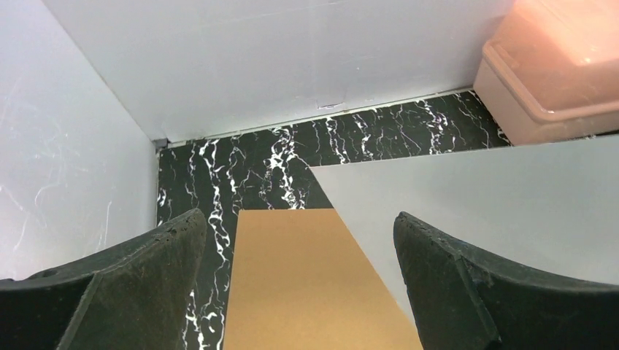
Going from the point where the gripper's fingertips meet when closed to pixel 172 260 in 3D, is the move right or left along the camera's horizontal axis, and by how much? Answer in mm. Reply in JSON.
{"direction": "left", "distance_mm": 44}

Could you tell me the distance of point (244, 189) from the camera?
2.028 feet

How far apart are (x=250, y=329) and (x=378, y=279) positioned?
8.47 inches

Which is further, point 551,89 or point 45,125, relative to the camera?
point 551,89

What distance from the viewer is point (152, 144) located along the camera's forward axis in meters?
0.692

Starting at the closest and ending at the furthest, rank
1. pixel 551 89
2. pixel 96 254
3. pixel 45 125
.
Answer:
pixel 96 254 < pixel 45 125 < pixel 551 89

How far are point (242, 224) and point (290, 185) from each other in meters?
0.118

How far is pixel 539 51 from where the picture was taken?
0.514 meters

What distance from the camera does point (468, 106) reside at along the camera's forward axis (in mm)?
693

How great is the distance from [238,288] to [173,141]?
36.8 centimetres

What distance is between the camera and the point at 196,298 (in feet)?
1.688

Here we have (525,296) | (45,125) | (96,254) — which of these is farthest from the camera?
(45,125)

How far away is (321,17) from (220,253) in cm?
44.5

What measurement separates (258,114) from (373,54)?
0.268 m

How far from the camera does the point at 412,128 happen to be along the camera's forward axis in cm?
67.0

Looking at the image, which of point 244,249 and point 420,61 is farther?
point 420,61

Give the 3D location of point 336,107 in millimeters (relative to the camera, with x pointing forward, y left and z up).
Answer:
(709, -72, 158)

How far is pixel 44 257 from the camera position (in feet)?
1.116

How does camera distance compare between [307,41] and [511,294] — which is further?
[307,41]

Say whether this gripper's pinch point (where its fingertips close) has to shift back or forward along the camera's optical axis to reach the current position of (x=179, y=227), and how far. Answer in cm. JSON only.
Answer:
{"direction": "back", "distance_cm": 3.1}

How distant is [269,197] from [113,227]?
26.2 centimetres

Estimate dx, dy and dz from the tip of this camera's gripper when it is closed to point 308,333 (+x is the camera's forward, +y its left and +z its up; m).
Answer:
(0.325, -0.009, -0.217)

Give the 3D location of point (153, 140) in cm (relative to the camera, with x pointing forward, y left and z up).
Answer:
(69.5, 33.2, 8.4)

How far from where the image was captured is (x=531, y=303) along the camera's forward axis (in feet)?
0.197

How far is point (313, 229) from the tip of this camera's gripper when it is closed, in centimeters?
42.1

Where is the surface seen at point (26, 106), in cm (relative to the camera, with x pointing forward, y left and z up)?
(35.8, 31.9, 8.2)

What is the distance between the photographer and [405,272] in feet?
0.434
